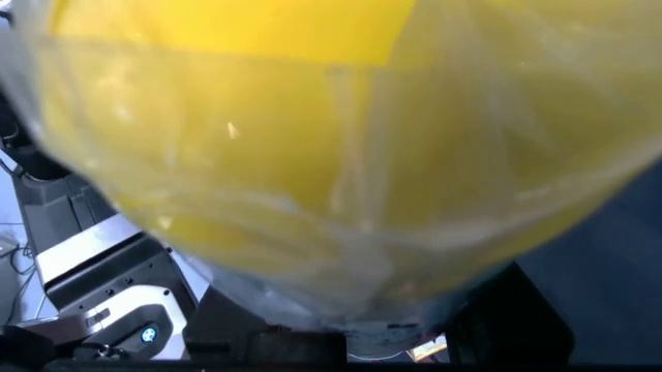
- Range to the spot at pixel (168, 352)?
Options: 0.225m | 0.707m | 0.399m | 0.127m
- 0.399m
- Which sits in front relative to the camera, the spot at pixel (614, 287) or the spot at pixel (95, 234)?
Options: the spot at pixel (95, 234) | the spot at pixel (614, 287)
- the spot at pixel (614, 287)
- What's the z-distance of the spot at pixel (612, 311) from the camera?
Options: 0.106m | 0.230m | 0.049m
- 0.230m
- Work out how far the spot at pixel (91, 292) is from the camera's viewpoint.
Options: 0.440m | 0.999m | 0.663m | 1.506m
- 0.440m
